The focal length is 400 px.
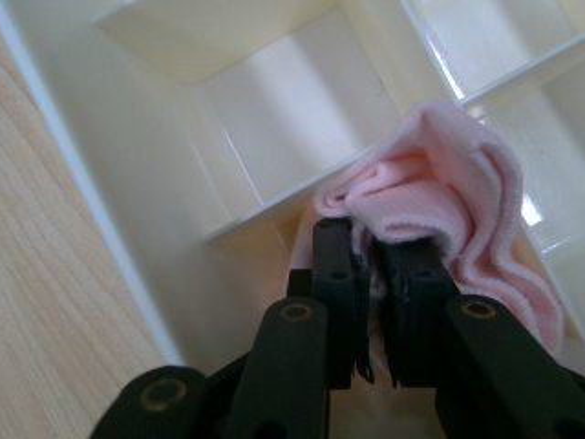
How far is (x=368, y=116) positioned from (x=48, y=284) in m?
0.13

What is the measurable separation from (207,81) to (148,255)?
8.8cm

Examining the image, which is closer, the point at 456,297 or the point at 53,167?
the point at 456,297

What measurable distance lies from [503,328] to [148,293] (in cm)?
5.6

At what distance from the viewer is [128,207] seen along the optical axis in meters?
0.07

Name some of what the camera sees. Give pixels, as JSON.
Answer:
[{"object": "cloth", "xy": [436, 192]}]

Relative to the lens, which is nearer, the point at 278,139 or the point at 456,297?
the point at 456,297

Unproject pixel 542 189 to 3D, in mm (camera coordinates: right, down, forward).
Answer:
(82, -10, 123)

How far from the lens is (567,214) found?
0.398 feet

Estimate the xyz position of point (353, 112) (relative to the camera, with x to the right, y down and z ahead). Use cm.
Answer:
(2.1, -3.6, 13.3)

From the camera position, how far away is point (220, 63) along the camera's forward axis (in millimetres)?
135

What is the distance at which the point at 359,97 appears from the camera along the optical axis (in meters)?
0.13

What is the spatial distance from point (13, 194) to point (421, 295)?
15.3cm

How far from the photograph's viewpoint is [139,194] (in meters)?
0.08

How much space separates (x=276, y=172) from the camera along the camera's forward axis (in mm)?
137

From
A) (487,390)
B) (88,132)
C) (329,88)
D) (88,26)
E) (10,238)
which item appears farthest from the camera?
(10,238)

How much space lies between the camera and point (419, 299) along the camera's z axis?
0.230ft

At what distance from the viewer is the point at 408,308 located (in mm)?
71
